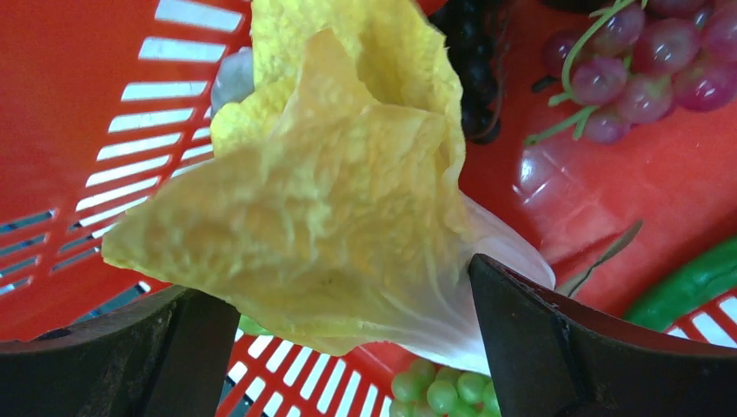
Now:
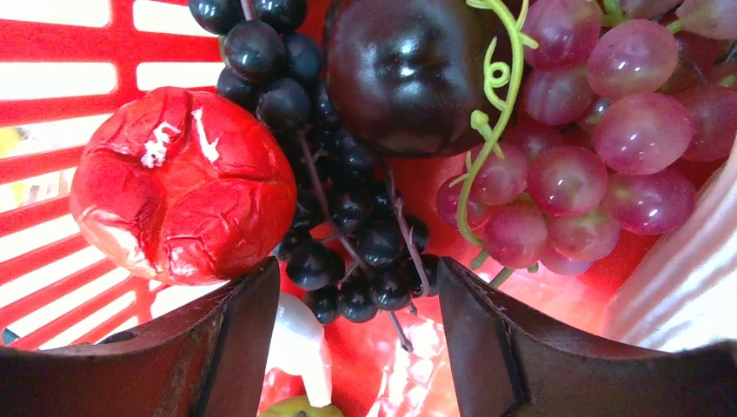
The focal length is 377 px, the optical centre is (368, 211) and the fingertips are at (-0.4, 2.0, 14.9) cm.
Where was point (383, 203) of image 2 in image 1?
[482, 52]
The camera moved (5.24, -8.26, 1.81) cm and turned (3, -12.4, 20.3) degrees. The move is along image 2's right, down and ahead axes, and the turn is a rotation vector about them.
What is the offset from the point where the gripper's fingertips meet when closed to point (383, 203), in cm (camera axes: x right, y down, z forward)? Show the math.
Match in image 1: (482, 52)
Lens distortion: small
Without the rotation = (482, 52) rotated by (-3, 12.4, -20.3) degrees = (508, 18)
Shift in y = 18 - 203 = -185 px
Pixels from centre = 18 - 211 = -193 px
Depth = (focal length * move down - pixels from centre * move ahead) / shift = (377 * (-8.26) - (-193) * 1.81) / (-185) = (-3114.02 - (-349.33)) / (-185) = -2764.69 / (-185) = 14.9 cm
Right of the camera = (x - centre x) * depth / focal length = (383 - 368) * 14.9 / 377 = 0.6 cm
Down from the camera = (y - centre y) * depth / focal length = (203 - 211) * 14.9 / 377 = -0.3 cm
Offset = (right, down, depth) - fingertips = (0.6, -0.3, 14.9) - (-0.4, 2.0, 14.9) = (1.0, -2.3, 0.0) cm
Would the fingertips close on that exact spot? no
